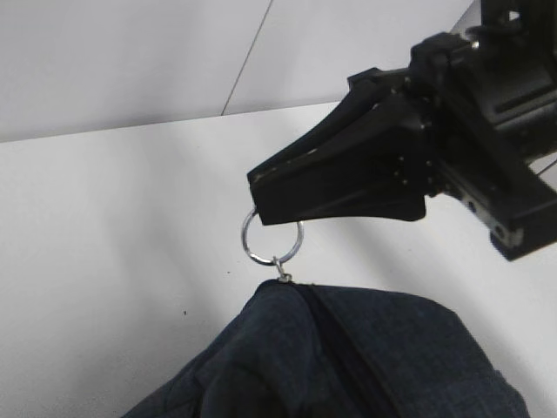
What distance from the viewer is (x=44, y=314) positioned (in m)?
0.300

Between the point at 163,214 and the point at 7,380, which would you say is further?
the point at 163,214

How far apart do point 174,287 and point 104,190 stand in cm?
10.6

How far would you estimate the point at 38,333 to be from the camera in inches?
11.46

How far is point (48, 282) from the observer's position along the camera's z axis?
31.3cm

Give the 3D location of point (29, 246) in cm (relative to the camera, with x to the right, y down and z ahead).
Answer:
(-18.5, 3.9, 32.1)

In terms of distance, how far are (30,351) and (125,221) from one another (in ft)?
0.389

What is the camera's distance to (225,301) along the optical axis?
35.9cm

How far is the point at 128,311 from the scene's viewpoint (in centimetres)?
32.4

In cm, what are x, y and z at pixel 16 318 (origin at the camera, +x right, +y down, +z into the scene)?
(-17.7, 8.3, 29.1)

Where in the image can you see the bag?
(374,357)

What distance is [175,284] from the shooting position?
0.351 m

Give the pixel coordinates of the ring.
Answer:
(271, 238)

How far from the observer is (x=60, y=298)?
12.20 inches

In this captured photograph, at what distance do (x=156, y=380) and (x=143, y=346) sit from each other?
2.6 centimetres

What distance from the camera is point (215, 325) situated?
34.3 centimetres
